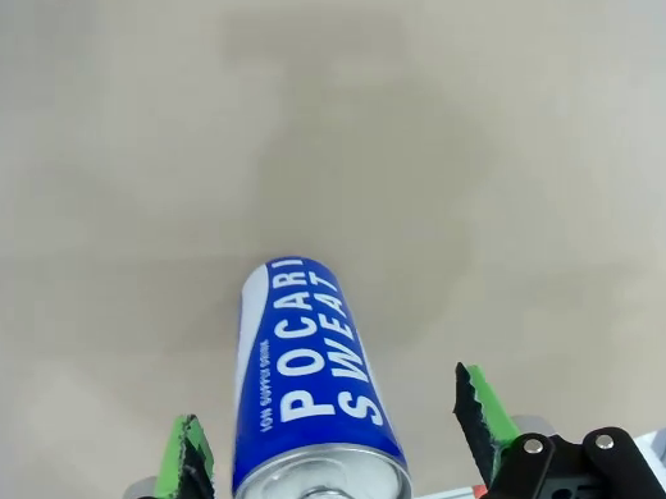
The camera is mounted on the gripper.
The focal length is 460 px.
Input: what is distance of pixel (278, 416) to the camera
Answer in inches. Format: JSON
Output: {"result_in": 4.6}
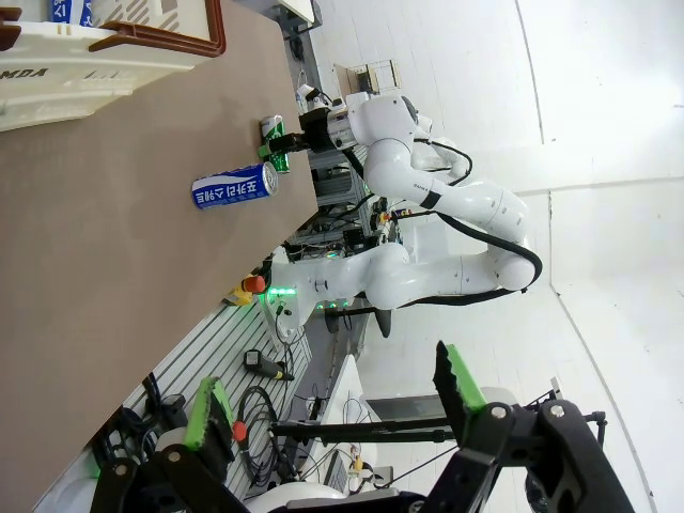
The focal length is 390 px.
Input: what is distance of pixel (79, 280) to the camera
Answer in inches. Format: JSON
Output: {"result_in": 14.1}
